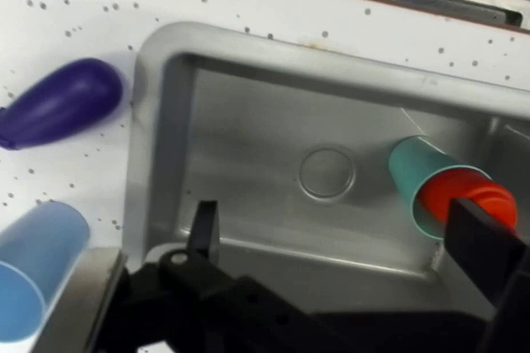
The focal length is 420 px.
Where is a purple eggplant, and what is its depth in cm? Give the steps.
Pixel: (74, 96)
Opposite edges: (36, 83), (67, 136)
Size in the image = sqrt((67 - 36)^2 + (136 - 83)^2) = 61 px
True size ≈ 2.9 cm
Distance = focal length * true size / size in the image = 420 * 2.9 / 61 = 20.0 cm
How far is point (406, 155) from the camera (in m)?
0.273
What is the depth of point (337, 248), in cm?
32.3
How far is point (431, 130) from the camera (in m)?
0.290
